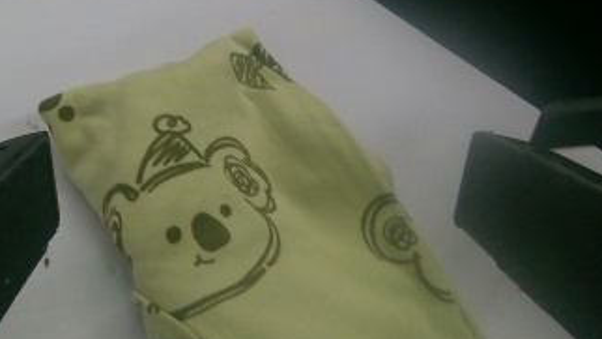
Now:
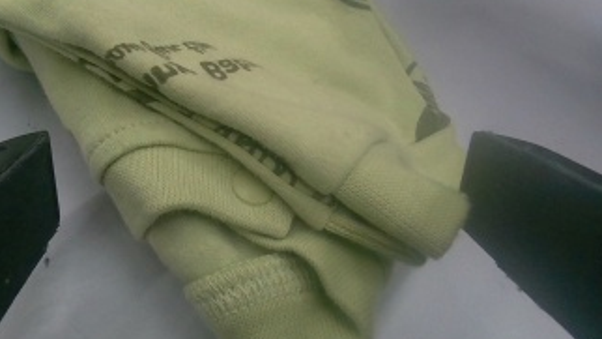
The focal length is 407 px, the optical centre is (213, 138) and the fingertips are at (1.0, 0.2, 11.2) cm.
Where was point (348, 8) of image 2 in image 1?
[438, 301]
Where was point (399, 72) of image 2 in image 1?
out of view
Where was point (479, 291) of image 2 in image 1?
out of view
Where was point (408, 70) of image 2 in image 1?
out of view
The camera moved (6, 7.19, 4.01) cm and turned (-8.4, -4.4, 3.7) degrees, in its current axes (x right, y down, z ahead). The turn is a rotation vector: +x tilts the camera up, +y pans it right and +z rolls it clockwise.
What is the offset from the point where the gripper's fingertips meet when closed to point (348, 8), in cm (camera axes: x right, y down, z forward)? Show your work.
Same point in image 1: (438, 301)
Lens distortion: small
With the camera's turn undone = (438, 301) rotated by (8.4, 4.4, -3.7) degrees = (478, 225)
Disparity in y = 225 - 8 = 217 px
Pixels from centre = 225 - 138 = 87 px
Depth = (focal length · move down - pixels from centre · move ahead) / disparity = (407 · 7.19 - 87 · 4.01) / 217 = (2926.33 - 348.87) / 217 = 2577.46 / 217 = 11.9 cm
Right of the camera = (x - centre x) · depth / focal length = (348 - 213) · 11.9 / 407 = 3.9 cm
Down from the camera = (y - centre y) · depth / focal length = (8 - 138) · 11.9 / 407 = -3.8 cm
From the fingertips = (right, down, depth) - fingertips = (3.9, -3.8, 11.9) - (1.0, 0.2, 11.2) = (2.9, -4.0, 0.7) cm
Is that point where the fingertips would close? no
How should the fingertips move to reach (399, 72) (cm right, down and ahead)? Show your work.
Same point in image 1: out of view, so can't triangulate
Depth by eye ≈ 11.1 cm
Right of the camera = (x - centre x) · depth / focal length = (399 - 213) · 11.1 / 407 = 5.1 cm
Down from the camera = (y - centre y) · depth / focal length = (72 - 138) · 11.1 / 407 = -1.8 cm
From the fingertips = (right, down, depth) - fingertips = (5.1, -1.8, 11.1) - (1.0, 0.2, 11.2) = (4.1, -2.0, -0.1) cm
Is that point where the fingertips would close? no
